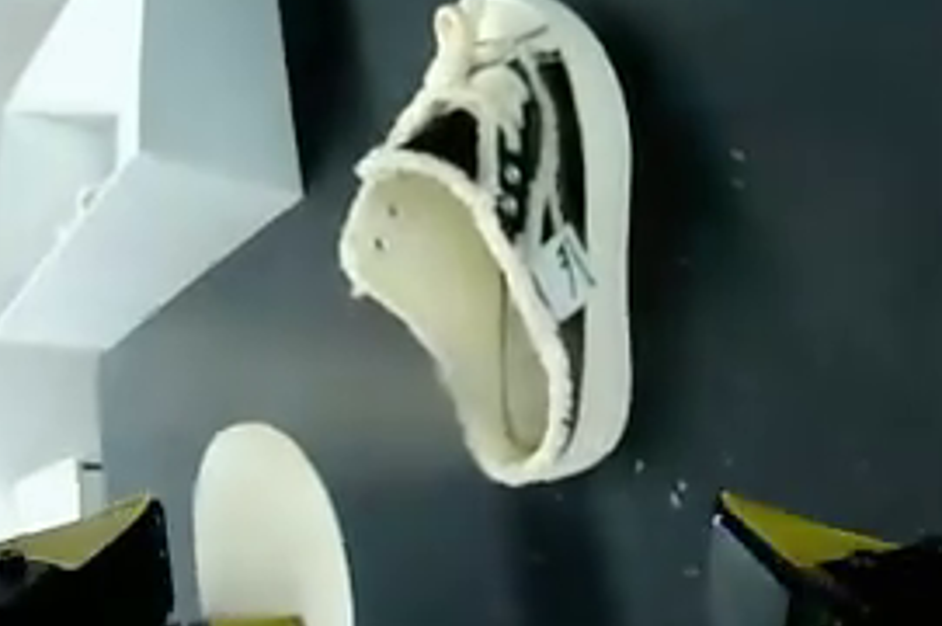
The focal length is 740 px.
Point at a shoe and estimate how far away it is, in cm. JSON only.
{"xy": [509, 231], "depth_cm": 29.8}
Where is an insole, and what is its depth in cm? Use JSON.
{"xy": [272, 537], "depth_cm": 31.5}
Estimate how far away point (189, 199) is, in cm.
51.3
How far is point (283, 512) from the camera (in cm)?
31.6
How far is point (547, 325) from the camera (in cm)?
30.7
